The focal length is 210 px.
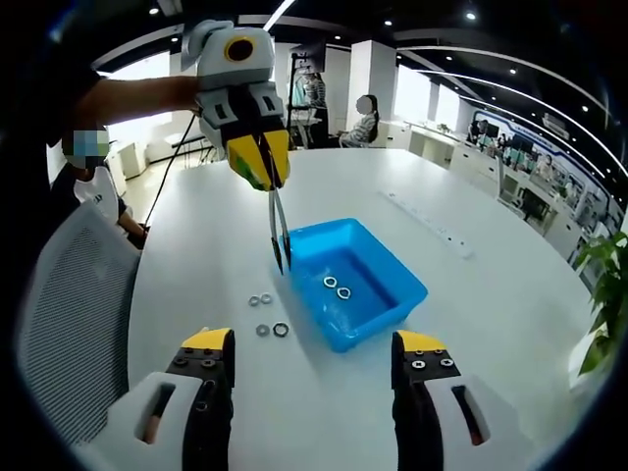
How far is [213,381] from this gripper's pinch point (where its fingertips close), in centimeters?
7.4

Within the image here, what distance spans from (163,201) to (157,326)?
396mm

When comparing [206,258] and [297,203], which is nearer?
[206,258]

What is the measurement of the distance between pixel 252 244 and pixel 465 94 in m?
7.028

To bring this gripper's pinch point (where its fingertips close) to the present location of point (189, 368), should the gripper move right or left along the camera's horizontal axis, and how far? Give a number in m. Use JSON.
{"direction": "left", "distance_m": 0.077}

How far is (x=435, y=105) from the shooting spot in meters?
4.022

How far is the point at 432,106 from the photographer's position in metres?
4.033

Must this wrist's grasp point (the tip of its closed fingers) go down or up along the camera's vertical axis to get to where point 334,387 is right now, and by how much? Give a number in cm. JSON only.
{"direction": "down", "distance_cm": 8.5}

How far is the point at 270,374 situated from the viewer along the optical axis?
6.90 inches

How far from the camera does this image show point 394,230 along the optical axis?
1.284 feet

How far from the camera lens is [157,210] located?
412 millimetres

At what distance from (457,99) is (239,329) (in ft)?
22.724

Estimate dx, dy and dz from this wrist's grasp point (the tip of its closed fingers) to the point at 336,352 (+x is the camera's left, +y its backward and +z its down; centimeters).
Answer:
(-1.8, -7.4, 6.0)

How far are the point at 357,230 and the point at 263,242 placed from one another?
0.509 feet

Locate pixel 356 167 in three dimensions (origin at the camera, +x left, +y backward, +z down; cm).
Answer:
(-14.4, -68.8, -25.5)

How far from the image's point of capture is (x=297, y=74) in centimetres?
151.3

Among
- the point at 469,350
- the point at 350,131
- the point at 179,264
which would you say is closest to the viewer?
the point at 469,350

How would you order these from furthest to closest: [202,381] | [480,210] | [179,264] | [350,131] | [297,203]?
[350,131] → [480,210] → [297,203] → [179,264] → [202,381]

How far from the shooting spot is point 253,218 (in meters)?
0.397

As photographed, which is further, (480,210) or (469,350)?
(480,210)

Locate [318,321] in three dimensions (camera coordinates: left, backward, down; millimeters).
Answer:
(-3, -219, 91)

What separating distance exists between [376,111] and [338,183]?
1813 millimetres

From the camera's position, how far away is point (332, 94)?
3.578 m

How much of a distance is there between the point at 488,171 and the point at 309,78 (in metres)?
2.144

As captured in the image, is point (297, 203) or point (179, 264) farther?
point (297, 203)

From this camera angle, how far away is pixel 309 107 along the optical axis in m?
1.677

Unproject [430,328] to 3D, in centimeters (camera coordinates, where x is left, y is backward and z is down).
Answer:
(-14.8, -22.2, 11.4)
